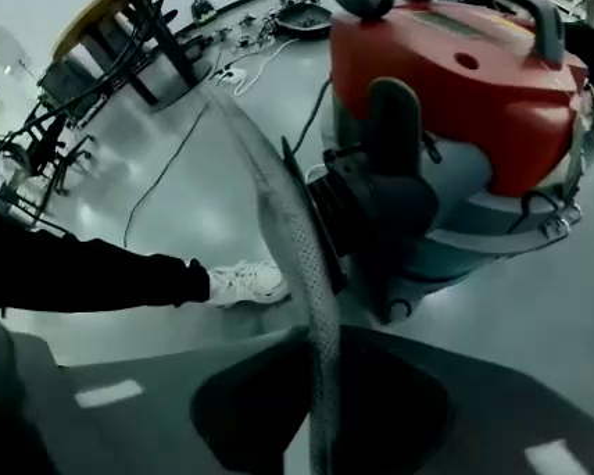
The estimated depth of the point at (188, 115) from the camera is 89.6 centimetres.
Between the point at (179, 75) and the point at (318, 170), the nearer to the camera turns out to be the point at (318, 170).
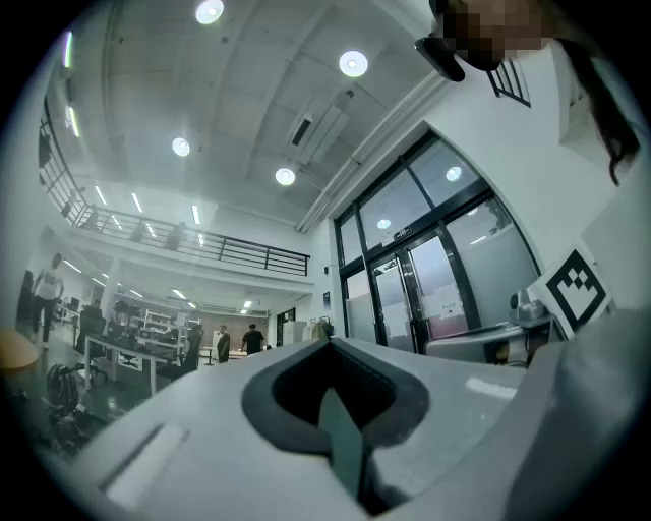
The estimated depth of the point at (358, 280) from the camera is 331.6 centimetres.
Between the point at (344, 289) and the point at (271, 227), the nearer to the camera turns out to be the point at (344, 289).
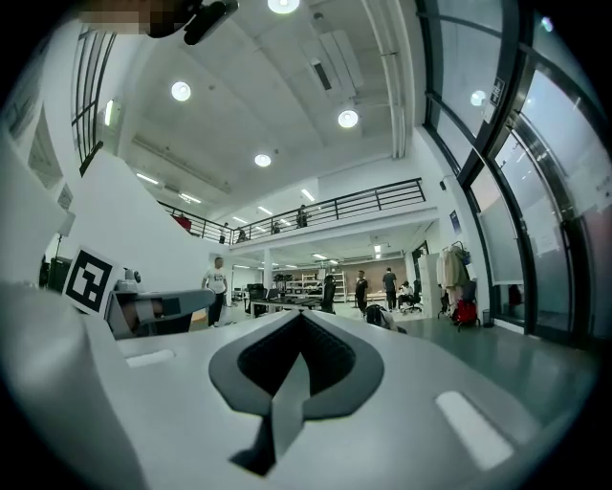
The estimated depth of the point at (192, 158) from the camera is 436.0 centimetres.
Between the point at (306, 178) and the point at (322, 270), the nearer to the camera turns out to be the point at (322, 270).
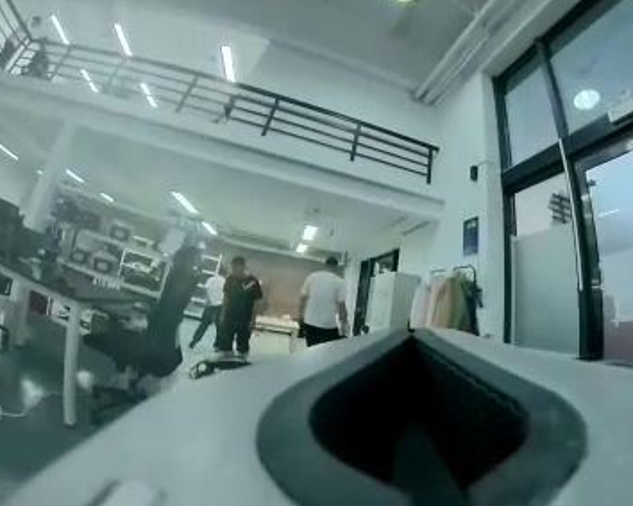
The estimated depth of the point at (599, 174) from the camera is 129.8 centimetres.
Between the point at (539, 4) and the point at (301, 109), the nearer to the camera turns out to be the point at (539, 4).
